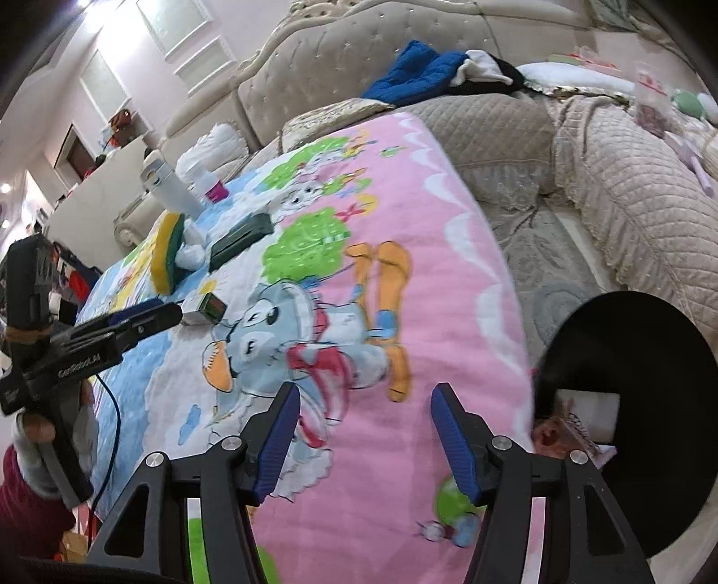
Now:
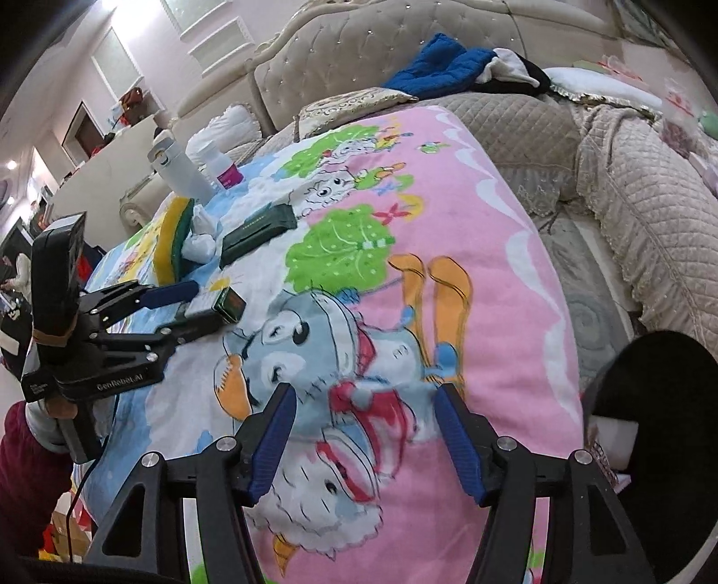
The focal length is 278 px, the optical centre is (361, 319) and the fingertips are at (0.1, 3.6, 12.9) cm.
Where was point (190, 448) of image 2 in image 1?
[182, 422]
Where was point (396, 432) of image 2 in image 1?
[339, 380]
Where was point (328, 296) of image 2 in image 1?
[294, 283]
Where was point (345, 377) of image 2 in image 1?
[302, 342]
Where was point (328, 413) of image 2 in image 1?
[287, 371]
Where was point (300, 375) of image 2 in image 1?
[267, 344]
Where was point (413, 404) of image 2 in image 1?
[353, 356]
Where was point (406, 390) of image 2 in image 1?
[349, 347]
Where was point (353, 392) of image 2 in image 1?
[305, 351]
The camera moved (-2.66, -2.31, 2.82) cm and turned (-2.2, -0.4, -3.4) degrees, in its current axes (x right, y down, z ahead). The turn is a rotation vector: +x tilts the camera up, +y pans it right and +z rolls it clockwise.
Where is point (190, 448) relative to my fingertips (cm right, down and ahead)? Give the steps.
Match in image 1: (182, 422)
Lens distortion: too large to triangulate
Depth by eye ≈ 14.9 cm
Right of the camera ≈ -11.7 cm
Down from the camera ≈ 8.8 cm
From the fingertips = (right, down, depth) - fingertips = (-11.7, 8.8, 14.9) - (0.1, 3.6, 12.9) = (-11.8, 5.2, 2.0) cm
Would closing now pinch that exact spot? no
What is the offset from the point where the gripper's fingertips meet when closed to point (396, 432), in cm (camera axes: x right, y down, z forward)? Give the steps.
Match in image 1: (339, 380)
Lens distortion: too large to triangulate
Depth by eye ≈ 11.2 cm
Right of the camera ≈ 1.5 cm
Down from the camera ≈ 4.9 cm
From the fingertips = (right, down, depth) - fingertips = (1.5, 4.9, 11.2) - (0.1, 3.6, 12.9) = (1.4, 1.3, -1.7) cm
Would closing now pinch that exact spot? yes
